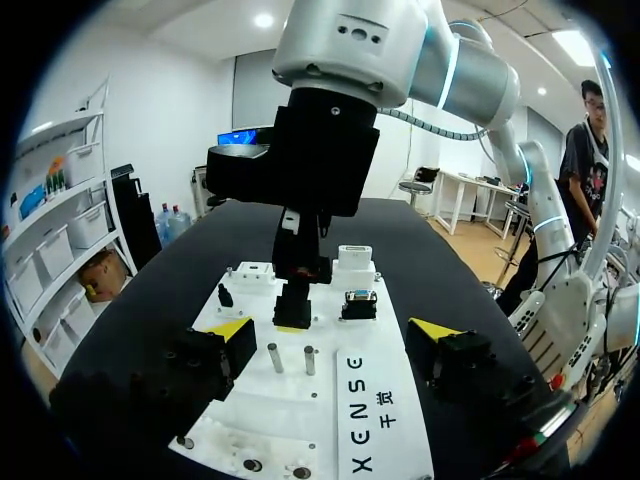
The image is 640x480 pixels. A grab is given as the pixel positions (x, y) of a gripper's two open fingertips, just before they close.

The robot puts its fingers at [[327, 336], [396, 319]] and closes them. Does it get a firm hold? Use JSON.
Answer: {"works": false, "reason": "slips"}

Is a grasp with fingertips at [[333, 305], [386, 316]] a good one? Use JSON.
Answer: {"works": true}

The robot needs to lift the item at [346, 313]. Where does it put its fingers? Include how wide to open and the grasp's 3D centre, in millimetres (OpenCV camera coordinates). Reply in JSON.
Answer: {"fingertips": [[342, 297], [374, 332]], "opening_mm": 66, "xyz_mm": [32, 80, 233]}

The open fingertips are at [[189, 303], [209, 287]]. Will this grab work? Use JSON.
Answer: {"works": false, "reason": "misses"}

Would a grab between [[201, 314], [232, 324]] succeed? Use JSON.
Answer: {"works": false, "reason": "misses"}

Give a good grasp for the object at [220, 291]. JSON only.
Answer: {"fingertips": [[213, 300], [243, 308]]}

